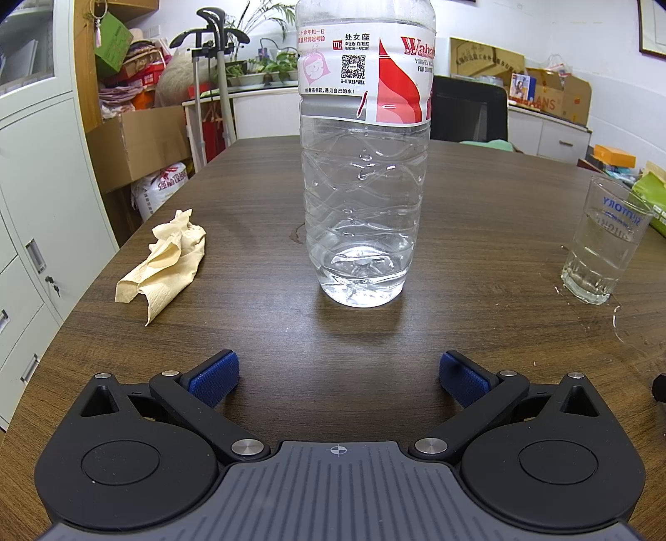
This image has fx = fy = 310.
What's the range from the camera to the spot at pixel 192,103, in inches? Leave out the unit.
51.5
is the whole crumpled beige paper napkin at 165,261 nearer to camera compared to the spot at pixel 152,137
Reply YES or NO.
YES
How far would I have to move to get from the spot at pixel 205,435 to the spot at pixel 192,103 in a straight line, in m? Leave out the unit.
1.752
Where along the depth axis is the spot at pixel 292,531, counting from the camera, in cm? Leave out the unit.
3.7
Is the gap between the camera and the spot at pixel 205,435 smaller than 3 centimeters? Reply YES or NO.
NO
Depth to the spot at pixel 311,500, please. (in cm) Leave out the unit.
4.4
